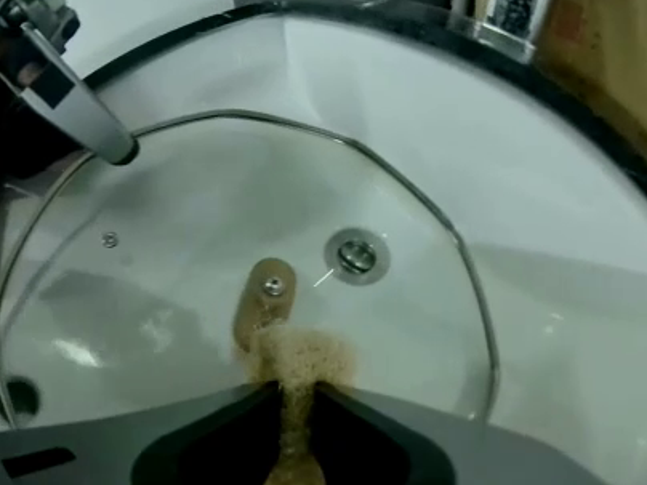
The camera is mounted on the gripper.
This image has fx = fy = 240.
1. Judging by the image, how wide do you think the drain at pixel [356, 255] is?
Around 2.4 inches
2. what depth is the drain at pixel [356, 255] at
Around 8.5 inches
